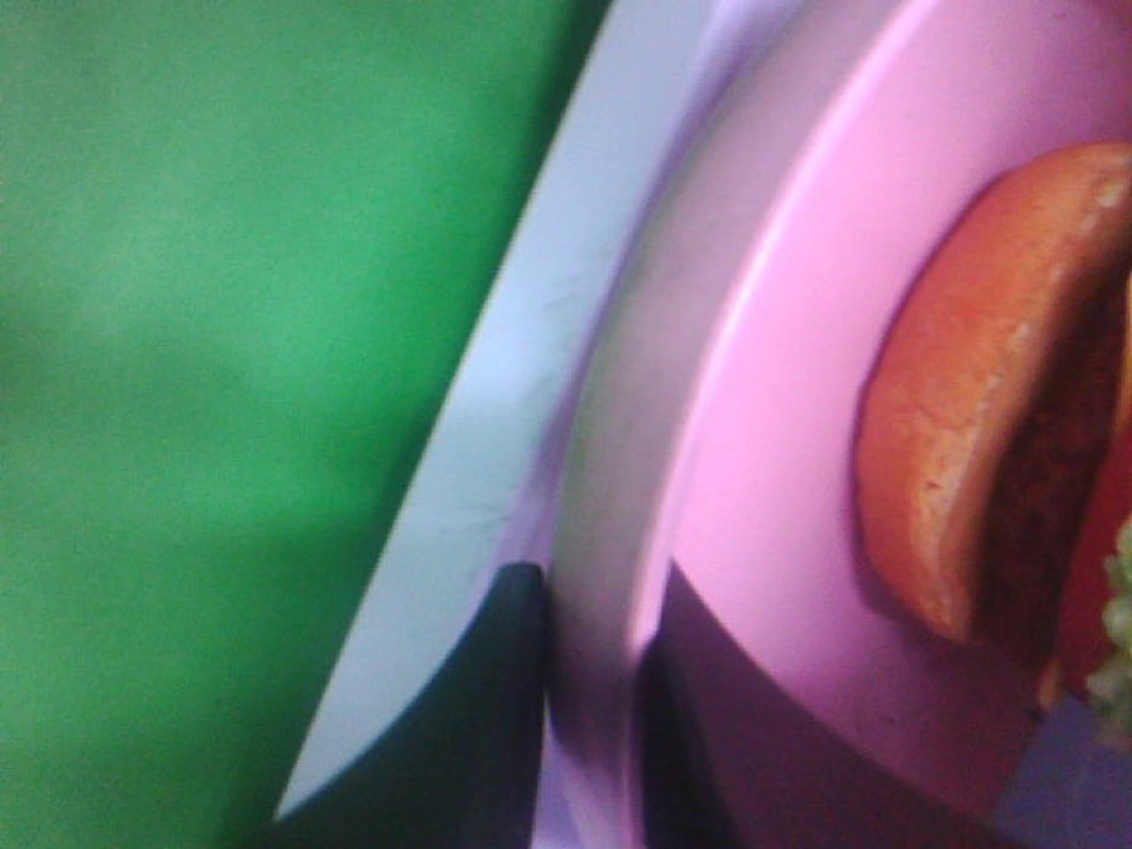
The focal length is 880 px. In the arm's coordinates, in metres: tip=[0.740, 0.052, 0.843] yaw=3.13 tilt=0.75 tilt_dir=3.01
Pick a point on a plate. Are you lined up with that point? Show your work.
Plate: pixel (777, 444)
Spot straight below the gripper: (440, 530)
Error right in the image ~ 0.044 m
Error up in the image ~ 0.012 m
Image right, in the arm's axes = (cos(yaw), sin(yaw)) = (cos(3.13), sin(3.13)) = (-1.000, 0.012)
Image up, in the arm's axes = (-sin(yaw), cos(yaw)) = (-0.012, -1.000)
Move = error right * image right + error up * image up = 0.044 * (-1.000, 0.012) + 0.012 * (-0.012, -1.000) = (-0.044, -0.011) m
Goal = tip + move = (0.740, 0.052) + (-0.044, -0.011) = (0.696, 0.041) m
Length of the move = sqrt((-0.044)**2 + (-0.011)**2) = 0.045 m
Lined up (within 0.02 m)? 0.045 >= 0.02, so no
